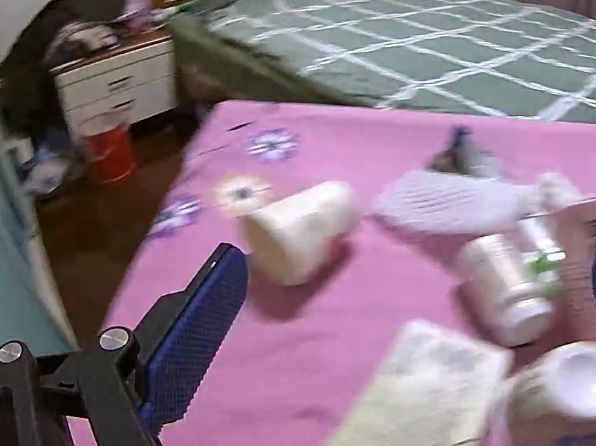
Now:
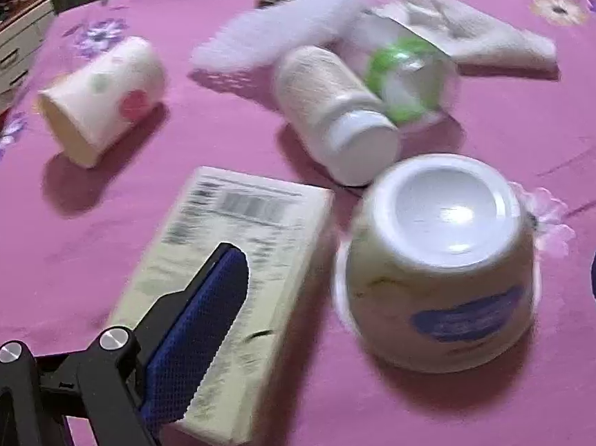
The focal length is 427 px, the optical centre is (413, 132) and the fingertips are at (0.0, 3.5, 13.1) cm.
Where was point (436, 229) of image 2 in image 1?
[584, 392]
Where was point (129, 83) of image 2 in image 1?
[339, 227]
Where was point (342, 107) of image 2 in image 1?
[522, 294]
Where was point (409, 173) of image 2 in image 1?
[570, 355]
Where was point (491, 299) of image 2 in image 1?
out of view
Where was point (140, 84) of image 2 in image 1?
[344, 228]
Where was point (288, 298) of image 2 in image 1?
[481, 422]
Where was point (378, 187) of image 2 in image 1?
[550, 361]
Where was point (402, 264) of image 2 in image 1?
[562, 411]
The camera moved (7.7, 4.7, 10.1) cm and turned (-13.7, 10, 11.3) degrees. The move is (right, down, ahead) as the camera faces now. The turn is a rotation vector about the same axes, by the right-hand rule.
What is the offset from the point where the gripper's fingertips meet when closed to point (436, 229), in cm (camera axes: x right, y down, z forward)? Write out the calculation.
In image 1: (584, 392)
Lens distortion: too large to triangulate
Depth by eye ≈ 15.1 cm
Right of the camera = (x − centre x) × depth ÷ focal length = (436 − 413) × 15.1 ÷ 427 = 0.8 cm
Down from the camera = (y − centre y) × depth ÷ focal length = (229 − 132) × 15.1 ÷ 427 = 3.4 cm
From the fingertips = (right, down, depth) − fingertips = (0.8, 3.4, 15.1) − (0.0, 3.5, 13.1) = (0.8, -0.1, 2.0) cm
Would closing now pinch that exact spot? no
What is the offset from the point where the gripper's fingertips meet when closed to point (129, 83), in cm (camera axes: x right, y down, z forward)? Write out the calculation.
In image 1: (339, 227)
Lens distortion: too large to triangulate
Depth by eye ≈ 24.0 cm
Right of the camera ≈ -19.2 cm
Down from the camera ≈ -3.3 cm
From the fingertips = (right, down, depth) − fingertips = (-19.2, -3.3, 24.0) − (0.0, 3.5, 13.1) = (-19.2, -6.8, 10.9) cm
Would closing now pinch that exact spot? no
